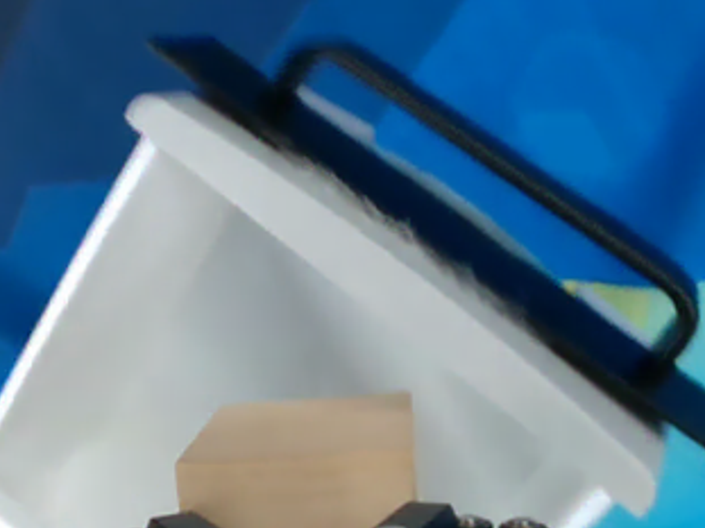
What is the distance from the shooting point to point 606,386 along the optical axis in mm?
267

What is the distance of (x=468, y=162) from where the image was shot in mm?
440

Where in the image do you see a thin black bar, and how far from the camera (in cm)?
[549, 202], 26.8 cm

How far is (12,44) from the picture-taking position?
507 mm

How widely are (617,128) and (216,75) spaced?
0.624 ft

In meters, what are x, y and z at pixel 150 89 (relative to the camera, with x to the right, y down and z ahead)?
(-0.097, -0.084, 0.486)

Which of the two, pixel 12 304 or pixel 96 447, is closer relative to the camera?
pixel 96 447

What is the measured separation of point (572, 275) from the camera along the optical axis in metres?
0.436

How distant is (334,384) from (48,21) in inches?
9.15

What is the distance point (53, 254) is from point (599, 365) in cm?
34.6

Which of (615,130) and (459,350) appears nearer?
(459,350)

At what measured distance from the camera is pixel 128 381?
40.6 centimetres

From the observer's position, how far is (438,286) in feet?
0.851

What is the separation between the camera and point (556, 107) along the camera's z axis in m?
0.420

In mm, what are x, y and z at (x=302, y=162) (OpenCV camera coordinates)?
(-14, -28, 278)

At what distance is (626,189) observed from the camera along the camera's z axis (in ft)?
1.373

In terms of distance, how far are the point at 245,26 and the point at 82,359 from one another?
18.7 centimetres

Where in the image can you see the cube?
[302,461]

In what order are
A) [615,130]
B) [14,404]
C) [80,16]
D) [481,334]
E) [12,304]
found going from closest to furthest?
[481,334], [14,404], [615,130], [80,16], [12,304]
